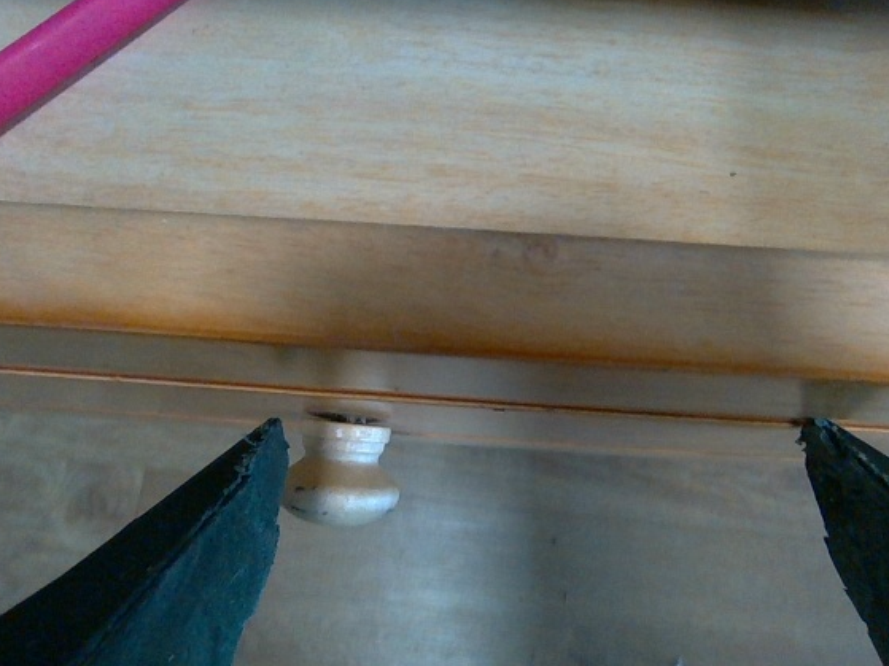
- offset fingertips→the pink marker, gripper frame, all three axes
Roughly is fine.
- 11 centimeters left, then 5 centimeters up, then 12 centimeters forward
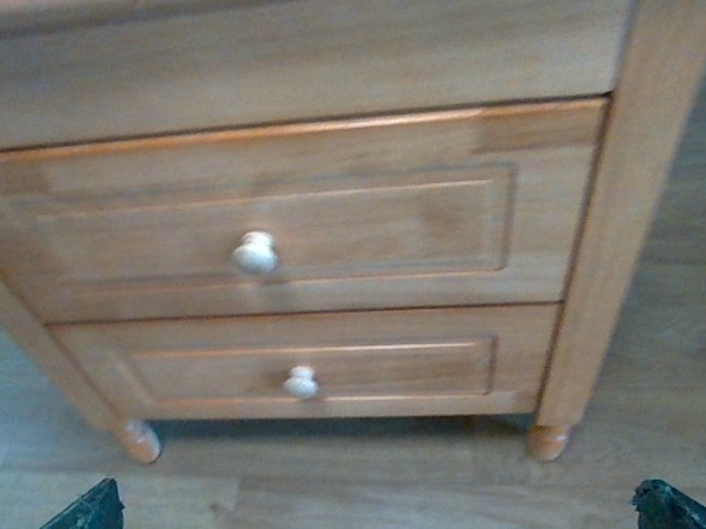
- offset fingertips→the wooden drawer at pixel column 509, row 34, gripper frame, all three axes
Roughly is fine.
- 7 centimeters right, then 5 centimeters up, then 23 centimeters forward
